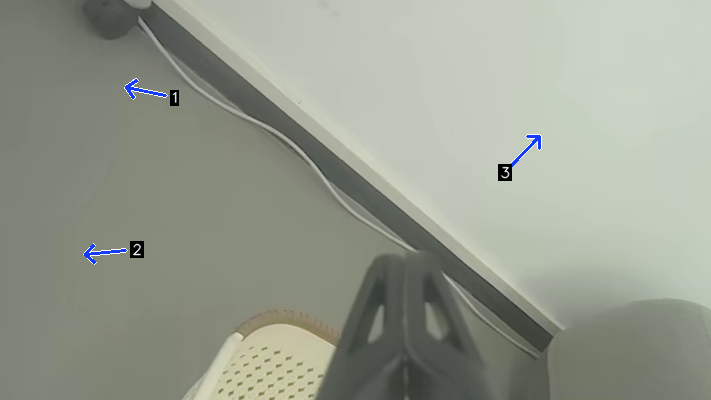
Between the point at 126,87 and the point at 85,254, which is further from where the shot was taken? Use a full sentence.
In this photo, of the point at 85,254 and the point at 126,87, the more distant one is the point at 126,87.
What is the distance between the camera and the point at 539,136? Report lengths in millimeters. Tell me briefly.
The point at 539,136 is at a depth of 758 mm.
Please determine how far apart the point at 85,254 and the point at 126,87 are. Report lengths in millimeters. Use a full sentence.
The direct distance between the point at 85,254 and the point at 126,87 works out to 258 mm.
